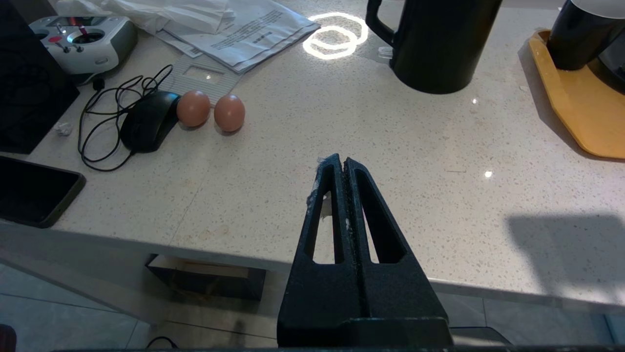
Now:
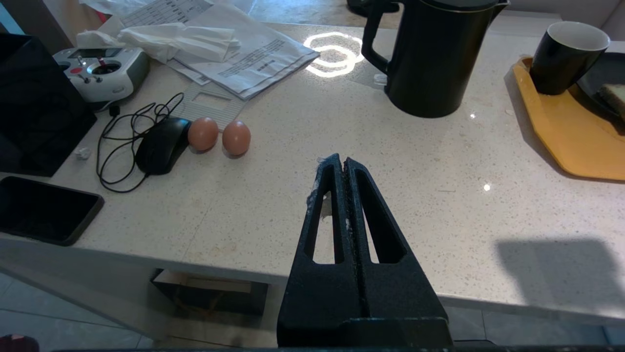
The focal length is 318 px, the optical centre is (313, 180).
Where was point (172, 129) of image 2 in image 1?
[159, 104]
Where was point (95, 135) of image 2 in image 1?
[78, 110]
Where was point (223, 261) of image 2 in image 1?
[214, 245]
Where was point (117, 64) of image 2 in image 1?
[100, 33]
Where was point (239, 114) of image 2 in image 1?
[234, 88]
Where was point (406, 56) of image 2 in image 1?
[414, 25]
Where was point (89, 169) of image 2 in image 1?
[70, 146]
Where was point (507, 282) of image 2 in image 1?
[522, 269]
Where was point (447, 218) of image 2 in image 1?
[456, 200]
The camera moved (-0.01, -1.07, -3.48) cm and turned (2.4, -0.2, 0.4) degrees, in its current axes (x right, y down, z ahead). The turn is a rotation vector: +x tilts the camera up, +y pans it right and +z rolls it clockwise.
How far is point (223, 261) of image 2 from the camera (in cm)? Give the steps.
Same point in image 1: (214, 245)
Lens distortion: small
With the camera's turn undone = (214, 245) rotated by (-2.4, 0.2, -0.4) degrees = (215, 260)
Shift in x = 215 - 223 = -8 px, too small to triangulate
Depth ≈ 40.5 cm
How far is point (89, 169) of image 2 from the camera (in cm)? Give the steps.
Same point in image 1: (70, 146)
Lens distortion: small
With the camera's turn undone = (70, 146) rotated by (-2.4, 0.2, -0.4) degrees = (72, 161)
Shift in x = 72 - 89 = -17 px
Pixels from centre = 72 - 313 = -241 px
Depth = (focal length · move right - pixels from centre · move ahead) / shift = (318 · (-0.01) - (-241) · (-3.48)) / (-17) = (-3.18 - 838.68) / (-17) = -841.86 / (-17) = 49.5 cm
